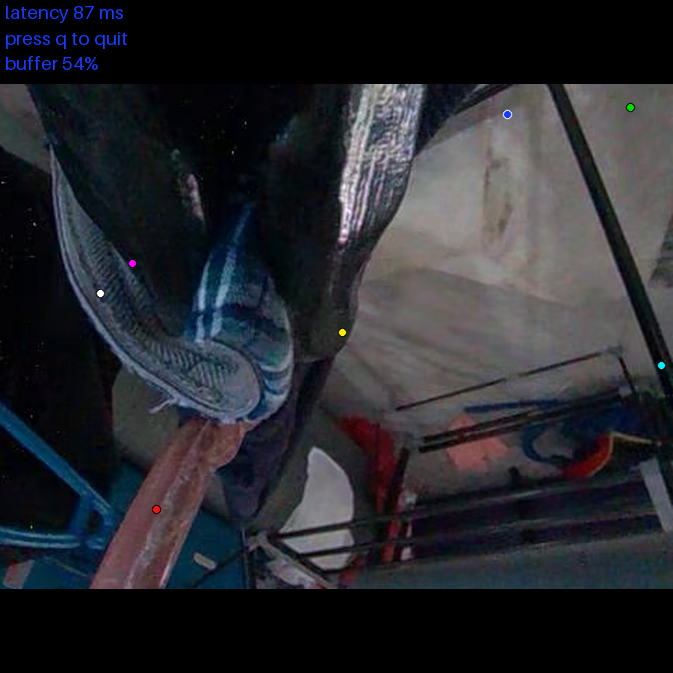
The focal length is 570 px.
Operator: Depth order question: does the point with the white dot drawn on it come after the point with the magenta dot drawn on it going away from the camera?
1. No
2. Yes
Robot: 2. Yes
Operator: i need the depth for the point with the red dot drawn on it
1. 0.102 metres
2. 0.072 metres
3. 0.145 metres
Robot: 2. 0.072 metres
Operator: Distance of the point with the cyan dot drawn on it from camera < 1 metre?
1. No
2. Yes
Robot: 2. Yes
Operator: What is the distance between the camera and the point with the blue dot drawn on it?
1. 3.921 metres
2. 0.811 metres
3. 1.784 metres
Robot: 2. 0.811 metres
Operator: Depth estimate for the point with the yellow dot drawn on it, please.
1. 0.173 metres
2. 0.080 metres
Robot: 2. 0.080 metres
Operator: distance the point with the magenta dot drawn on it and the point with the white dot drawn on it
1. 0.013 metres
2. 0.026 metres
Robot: 2. 0.026 metres
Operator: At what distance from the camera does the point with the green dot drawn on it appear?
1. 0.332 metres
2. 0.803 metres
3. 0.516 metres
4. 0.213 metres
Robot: 2. 0.803 metres
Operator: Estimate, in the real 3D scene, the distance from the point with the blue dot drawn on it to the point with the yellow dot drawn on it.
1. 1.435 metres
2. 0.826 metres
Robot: 2. 0.826 metres
